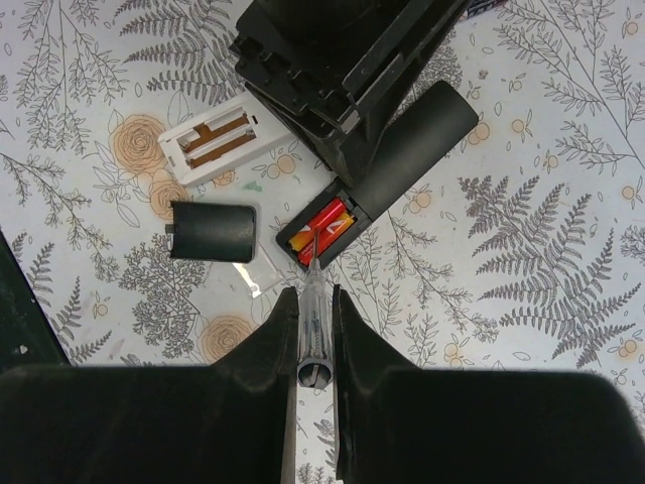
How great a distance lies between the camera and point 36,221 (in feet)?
0.88

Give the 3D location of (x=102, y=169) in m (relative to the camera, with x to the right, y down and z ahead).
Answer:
(-0.149, -0.052, 0.265)

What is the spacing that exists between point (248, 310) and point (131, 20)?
0.680 ft

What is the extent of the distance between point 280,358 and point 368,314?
0.20 meters

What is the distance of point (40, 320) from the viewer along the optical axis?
0.900 feet

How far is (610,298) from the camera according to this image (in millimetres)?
270

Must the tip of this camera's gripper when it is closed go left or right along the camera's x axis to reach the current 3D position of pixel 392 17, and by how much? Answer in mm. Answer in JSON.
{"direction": "right", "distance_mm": 27}

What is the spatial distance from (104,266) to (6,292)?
0.242 ft

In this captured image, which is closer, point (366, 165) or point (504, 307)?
point (366, 165)

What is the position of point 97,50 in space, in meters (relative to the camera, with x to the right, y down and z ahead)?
(-0.150, -0.130, 0.260)

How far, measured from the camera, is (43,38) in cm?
26.0

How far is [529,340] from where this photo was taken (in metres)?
0.27

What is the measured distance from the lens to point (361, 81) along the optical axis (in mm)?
154

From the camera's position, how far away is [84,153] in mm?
265

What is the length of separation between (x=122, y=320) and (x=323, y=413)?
6.06 inches

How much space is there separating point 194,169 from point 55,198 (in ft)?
0.35

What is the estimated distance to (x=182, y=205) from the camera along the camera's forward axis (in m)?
0.26

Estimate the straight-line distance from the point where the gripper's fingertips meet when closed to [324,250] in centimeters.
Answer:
10.9

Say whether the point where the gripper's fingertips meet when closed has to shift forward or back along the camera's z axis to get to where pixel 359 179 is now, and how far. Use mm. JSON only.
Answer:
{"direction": "forward", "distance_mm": 96}

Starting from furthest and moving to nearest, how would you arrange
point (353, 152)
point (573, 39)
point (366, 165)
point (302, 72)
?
point (573, 39) > point (366, 165) > point (353, 152) > point (302, 72)

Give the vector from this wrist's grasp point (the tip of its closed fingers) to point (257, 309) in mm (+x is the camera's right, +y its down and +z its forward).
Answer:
(-43, 24, 122)

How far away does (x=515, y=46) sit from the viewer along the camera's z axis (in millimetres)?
259

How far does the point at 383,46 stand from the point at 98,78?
0.684ft

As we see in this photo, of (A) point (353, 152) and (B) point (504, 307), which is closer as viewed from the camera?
(A) point (353, 152)

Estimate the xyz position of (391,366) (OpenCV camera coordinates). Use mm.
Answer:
(13, 23, 75)

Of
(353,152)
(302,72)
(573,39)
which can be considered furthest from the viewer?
(573,39)

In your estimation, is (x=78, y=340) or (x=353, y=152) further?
(x=78, y=340)
